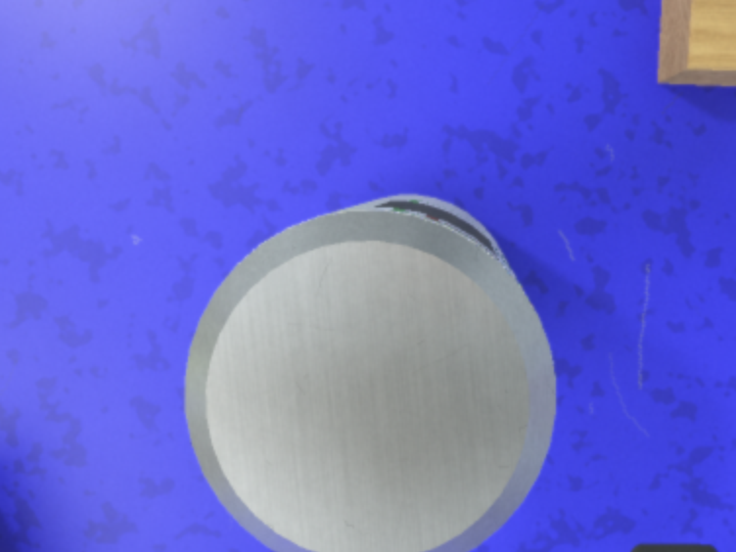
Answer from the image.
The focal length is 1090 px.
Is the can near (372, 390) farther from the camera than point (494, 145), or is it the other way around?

Point (494, 145).

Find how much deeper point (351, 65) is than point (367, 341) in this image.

13.0cm.

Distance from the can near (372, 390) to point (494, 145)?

14.1cm.

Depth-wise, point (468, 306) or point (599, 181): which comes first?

Point (468, 306).

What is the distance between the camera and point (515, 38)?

27.6cm.

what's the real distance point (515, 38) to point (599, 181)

4.3cm.

